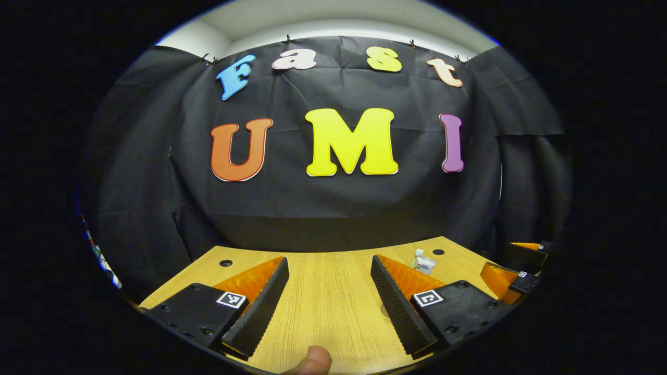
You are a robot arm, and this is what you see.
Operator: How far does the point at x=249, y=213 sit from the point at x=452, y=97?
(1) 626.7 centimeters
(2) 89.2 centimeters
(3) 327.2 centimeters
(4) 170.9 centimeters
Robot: (2)
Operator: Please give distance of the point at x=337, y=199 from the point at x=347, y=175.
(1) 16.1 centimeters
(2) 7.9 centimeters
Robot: (2)
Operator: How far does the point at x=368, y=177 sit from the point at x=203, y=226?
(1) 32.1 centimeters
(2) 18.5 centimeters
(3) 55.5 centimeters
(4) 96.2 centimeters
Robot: (3)
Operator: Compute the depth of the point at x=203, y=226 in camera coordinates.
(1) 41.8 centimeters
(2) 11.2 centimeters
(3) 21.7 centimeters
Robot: (1)
